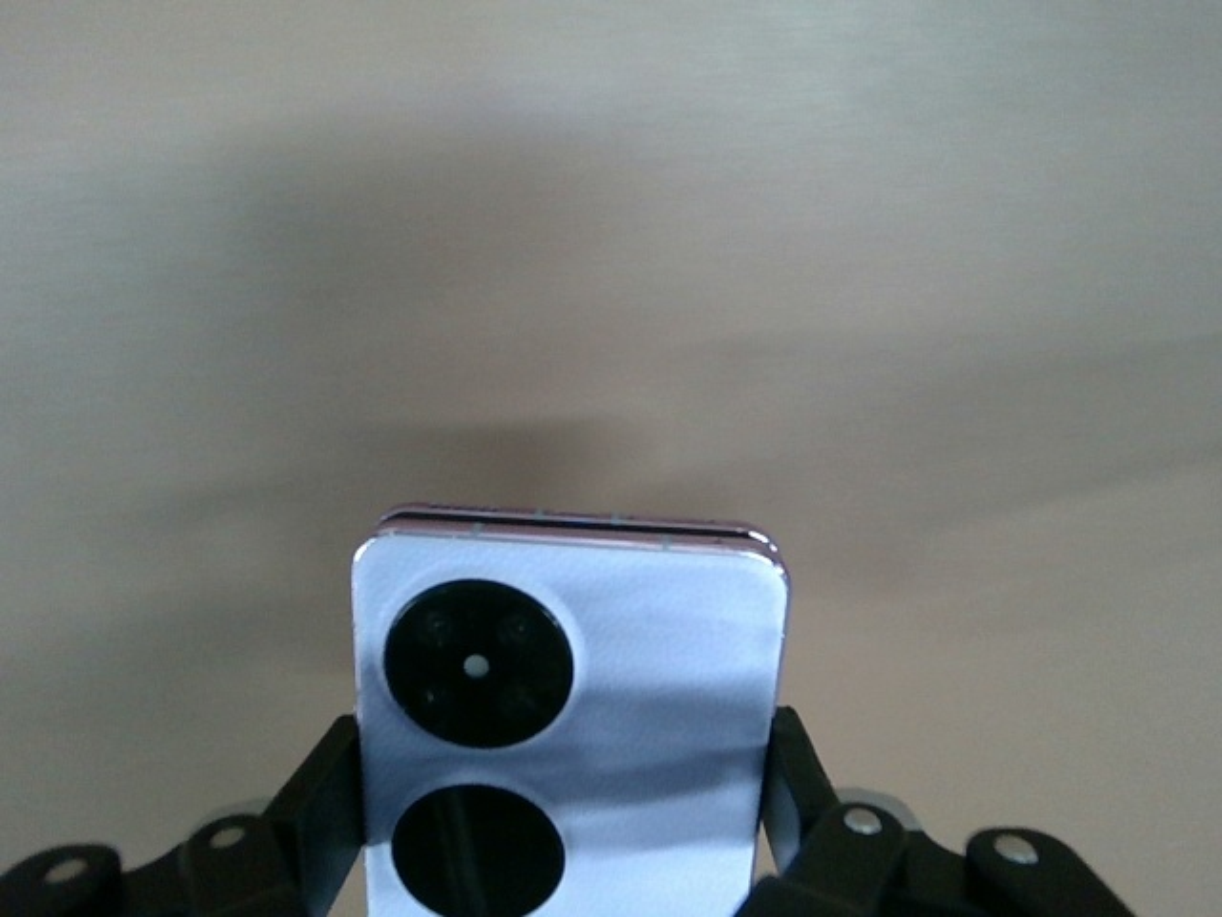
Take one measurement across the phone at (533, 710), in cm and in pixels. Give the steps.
Real span: about 7.4 cm
Edges: (358, 710), (772, 710)
Apparent span = 772 - 358 = 414 px
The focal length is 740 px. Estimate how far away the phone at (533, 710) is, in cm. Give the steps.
Distance = focal length * real span / apparent span = 740 * 7.4 / 414 = 13.2 cm
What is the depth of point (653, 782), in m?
0.134
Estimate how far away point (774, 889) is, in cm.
8.7
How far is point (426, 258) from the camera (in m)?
0.202
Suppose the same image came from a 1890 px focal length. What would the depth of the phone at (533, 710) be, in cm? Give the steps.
Distance = focal length * real span / apparent span = 1890 * 7.4 / 414 = 33.8 cm
